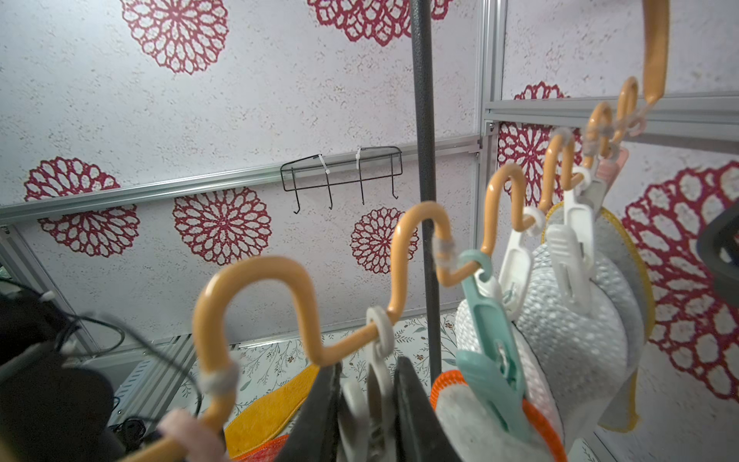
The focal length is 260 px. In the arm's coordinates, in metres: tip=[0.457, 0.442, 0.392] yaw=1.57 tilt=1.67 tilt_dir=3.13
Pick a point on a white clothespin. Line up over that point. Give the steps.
White clothespin: at (377, 384)
Spot straight below the gripper: (368, 373)
Offset right in the picture ~ 0.004 m
Offset up in the picture ~ -0.010 m
Picture right, in the arm's axes = (cos(yaw), sin(yaw)) = (cos(1.57), sin(1.57)) = (0.001, 1.000)
Picture up, in the arm's axes = (-sin(yaw), cos(yaw)) = (-1.000, 0.001)
Move = offset right * picture right + offset up * picture up = 0.004 * (0.001, 1.000) + (-0.010) * (-1.000, 0.001) = (0.010, 0.004) m
Target = tip + move = (0.457, 0.442) + (0.010, 0.004) = (0.467, 0.446) m
Distance to move = sqrt(0.010**2 + 0.004**2) = 0.011 m
Lined up before moving (within 0.02 m)? 0.011 < 0.02, so yes
